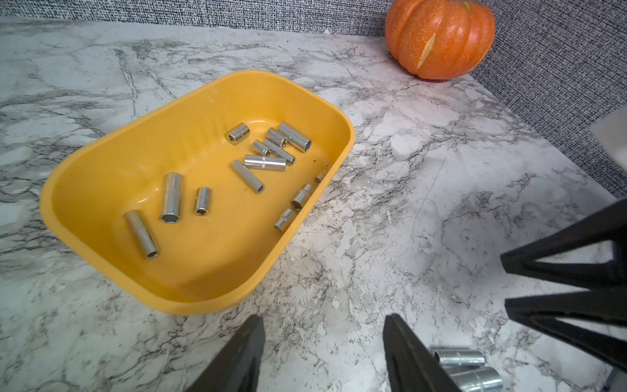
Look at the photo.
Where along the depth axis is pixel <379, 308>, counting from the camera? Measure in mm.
207 millimeters
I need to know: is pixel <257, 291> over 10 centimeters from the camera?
yes
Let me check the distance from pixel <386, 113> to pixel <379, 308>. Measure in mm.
299 millimeters
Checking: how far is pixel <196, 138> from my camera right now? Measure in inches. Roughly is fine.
9 inches
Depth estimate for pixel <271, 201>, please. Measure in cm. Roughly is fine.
24 centimeters
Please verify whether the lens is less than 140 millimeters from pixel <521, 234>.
no
